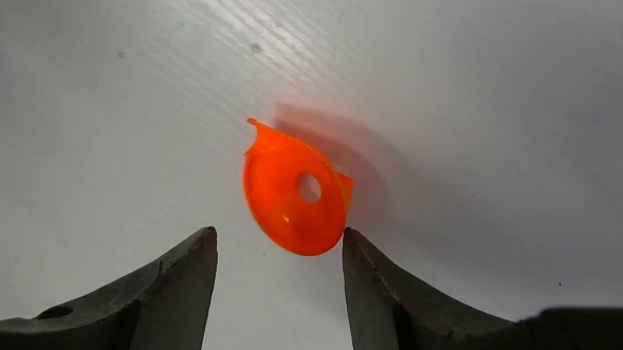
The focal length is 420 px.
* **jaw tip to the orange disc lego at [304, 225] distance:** 0.5 in
